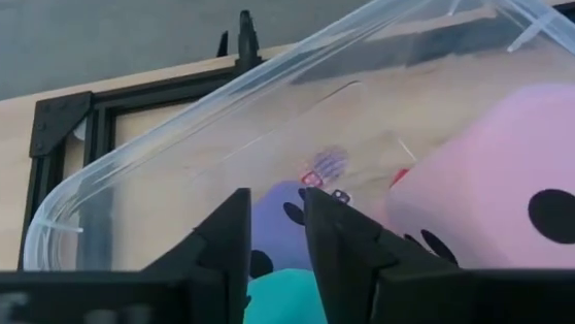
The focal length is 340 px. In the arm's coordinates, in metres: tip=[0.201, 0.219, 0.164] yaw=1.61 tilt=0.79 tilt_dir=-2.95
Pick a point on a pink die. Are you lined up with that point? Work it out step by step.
Pink die: at (482, 202)
Where the gripper would land, going straight down: (291, 236)
Gap right in the picture ≈ 0.066 m
Gap up in the picture ≈ -0.001 m
Picture right, in the arm's axes = (cos(yaw), sin(yaw)) = (cos(1.61), sin(1.61)) = (-0.039, 0.999)
Picture up, in the arm's axes = (-sin(yaw), cos(yaw)) = (-0.999, -0.039)
Move = gap right × picture right + gap up × picture up = 0.066 × (-0.039, 0.999) + (-0.001) × (-0.999, -0.039) = (-0.002, 0.066) m
New position = tip + move = (0.201, 0.219) + (-0.002, 0.066) = (0.199, 0.285) m
Distance to move = √((-0.002)² + 0.066²) = 0.066 m
Lined up (within 0.02 m)? 0.066 ≥ 0.02, so no
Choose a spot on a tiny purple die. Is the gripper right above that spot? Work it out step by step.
Tiny purple die: at (279, 245)
Where the gripper would land, going straight down: (291, 236)
Gap right in the picture ≈ -0.005 m
Gap up in the picture ≈ -0.004 m
Picture right, in the arm's axes = (cos(yaw), sin(yaw)) = (cos(1.61), sin(1.61)) = (-0.039, 0.999)
Picture up, in the arm's axes = (-sin(yaw), cos(yaw)) = (-0.999, -0.039)
Move = gap right × picture right + gap up × picture up = -0.005 × (-0.039, 0.999) + (-0.004) × (-0.999, -0.039) = (0.004, -0.005) m
New position = tip + move = (0.201, 0.219) + (0.004, -0.005) = (0.205, 0.214) m
Distance to move = √(0.004² + (-0.005)²) = 0.006 m
Lined up (within 0.02 m)? 0.006 < 0.02, so yes
